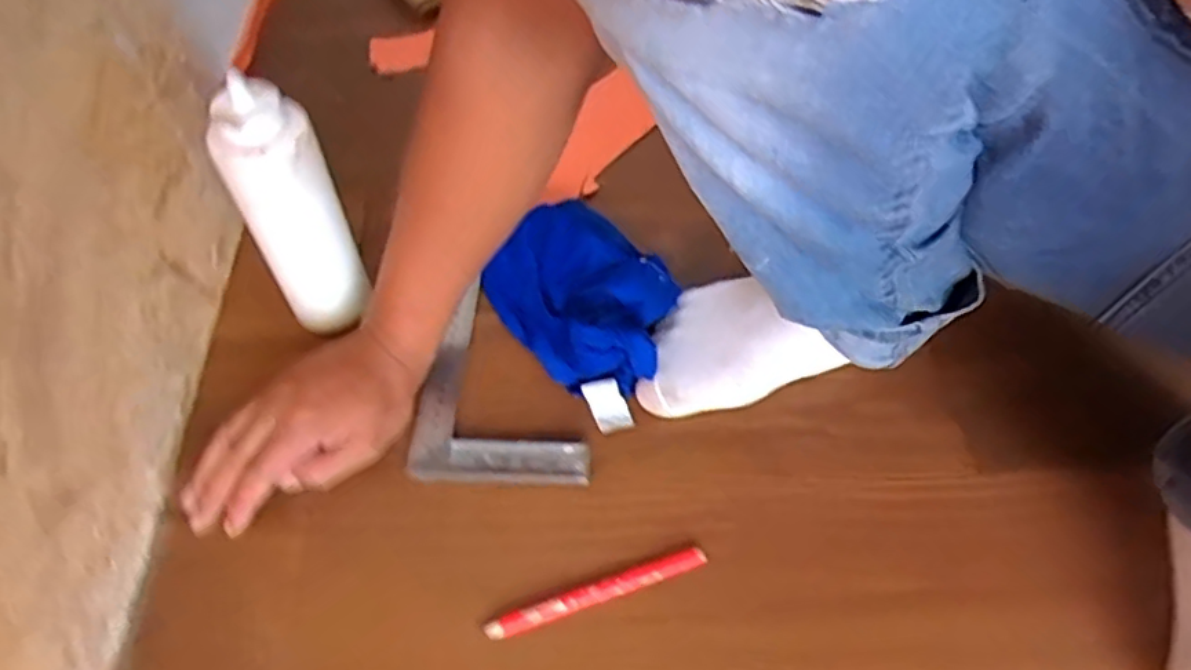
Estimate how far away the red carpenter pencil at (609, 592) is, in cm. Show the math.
Opposite edges: (483, 633), (705, 553)
True size across the line of sight: about 14.7 cm
Size in pixels = sqrt((705 - 483)^2 + (633 - 553)^2) = 236 px
Focal length: about 770 px
Distance = focal length * true size / size in pixels = 770 * 14.7 / 236 = 48.0 cm
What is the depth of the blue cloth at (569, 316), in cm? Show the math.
Opposite edges: (517, 226), (656, 371)
True size across the line of sight: about 15.3 cm
Size in pixels = sqrt((656 - 517)^2 + (371 - 226)^2) = 201 px
Distance = focal length * true size / size in pixels = 770 * 15.3 / 201 = 58.6 cm
